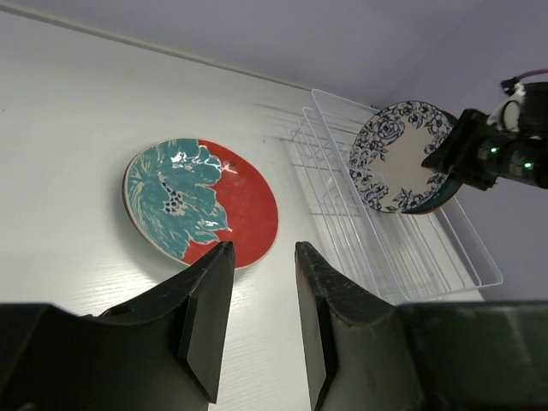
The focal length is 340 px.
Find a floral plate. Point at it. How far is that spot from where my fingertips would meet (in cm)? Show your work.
Where the fingertips would meet: pixel (263, 246), depth ≈ 14.9 cm
Floral plate: pixel (390, 147), depth ≈ 65.4 cm
Forward = object depth - fingertip depth = 65.4 - 14.9 = 50.5 cm
Right of the fingertips ≈ 23.0 cm
Down from the fingertips ≈ -13.9 cm
Total distance = √(forward² + right² + down²) = √(50.5² + 23.0² + (-13.9)²) = 57.2 cm
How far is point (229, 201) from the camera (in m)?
0.480
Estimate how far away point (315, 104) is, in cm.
79.0
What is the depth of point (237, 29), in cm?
66.3
